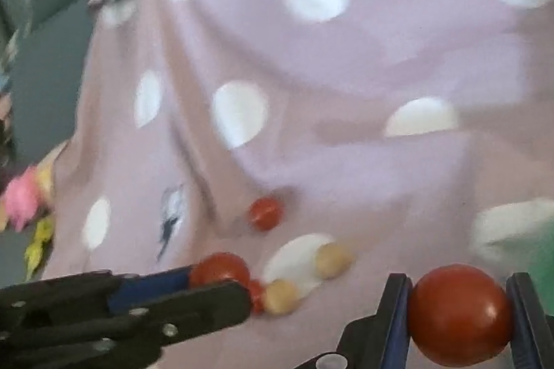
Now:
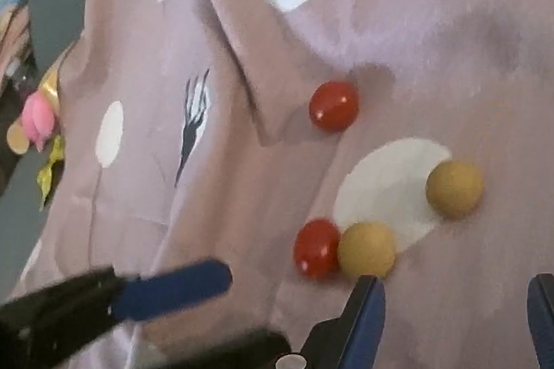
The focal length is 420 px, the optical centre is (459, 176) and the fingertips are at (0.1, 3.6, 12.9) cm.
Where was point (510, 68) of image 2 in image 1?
[372, 187]
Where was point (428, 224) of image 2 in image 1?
[317, 282]
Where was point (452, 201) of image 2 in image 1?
[331, 268]
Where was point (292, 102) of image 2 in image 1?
[238, 211]
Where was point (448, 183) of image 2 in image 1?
[329, 257]
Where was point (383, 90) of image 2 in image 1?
[295, 203]
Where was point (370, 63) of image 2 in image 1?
[287, 186]
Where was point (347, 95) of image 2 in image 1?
[273, 206]
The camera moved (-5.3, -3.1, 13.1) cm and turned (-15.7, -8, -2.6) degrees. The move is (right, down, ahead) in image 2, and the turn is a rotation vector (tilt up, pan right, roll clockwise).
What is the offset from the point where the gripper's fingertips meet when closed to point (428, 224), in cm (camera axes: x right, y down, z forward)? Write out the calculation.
Match in image 1: (317, 282)
Lens distortion: too large to triangulate
Depth ≈ 19.6 cm
Right of the camera = (x - centre x) · depth / focal length = (428 - 459) · 19.6 / 420 = -1.4 cm
Down from the camera = (y - centre y) · depth / focal length = (224 - 176) · 19.6 / 420 = 2.2 cm
Offset = (right, down, depth) - fingertips = (-1.4, 2.2, 19.6) - (0.1, 3.6, 12.9) = (-1.5, -1.4, 6.7) cm
Between the fingers? no
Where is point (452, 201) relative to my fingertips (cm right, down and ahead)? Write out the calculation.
Match in image 1: (331, 268)
Lens distortion: too large to triangulate
Depth ≈ 18.2 cm
Right of the camera = (x - centre x) · depth / focal length = (452 - 459) · 18.2 / 420 = -0.3 cm
Down from the camera = (y - centre y) · depth / focal length = (201 - 176) · 18.2 / 420 = 1.1 cm
Offset = (right, down, depth) - fingertips = (-0.3, 1.1, 18.2) - (0.1, 3.6, 12.9) = (-0.4, -2.5, 5.3) cm
Between the fingers? no
